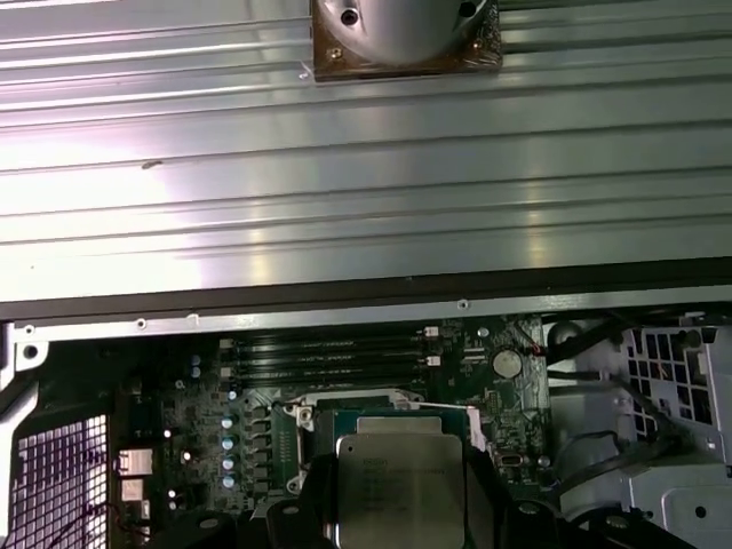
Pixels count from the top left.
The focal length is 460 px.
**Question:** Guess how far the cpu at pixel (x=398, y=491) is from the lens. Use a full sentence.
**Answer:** The scene depth at the cpu at pixel (x=398, y=491) is 14.9 cm.

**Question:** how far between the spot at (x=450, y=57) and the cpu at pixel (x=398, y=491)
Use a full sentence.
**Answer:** The vector from the spot at (x=450, y=57) to the cpu at pixel (x=398, y=491) has a length of 34.7 cm.

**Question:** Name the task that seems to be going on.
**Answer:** Installing or removing a computer processor

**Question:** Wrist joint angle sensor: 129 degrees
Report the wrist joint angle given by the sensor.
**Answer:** 129 degrees

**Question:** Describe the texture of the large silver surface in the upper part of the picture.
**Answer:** It is shiny metal with long parallel ridges and grooves running across it.

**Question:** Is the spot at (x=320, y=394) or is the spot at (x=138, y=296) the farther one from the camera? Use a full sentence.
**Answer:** Measured from the camera, the farther of the spot at (x=320, y=394) and the spot at (x=138, y=296) is the spot at (x=320, y=394).

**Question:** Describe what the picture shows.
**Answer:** A gripper holds a processor over the motherboard of an open computer case, with a ridged silver metal surface behind it.

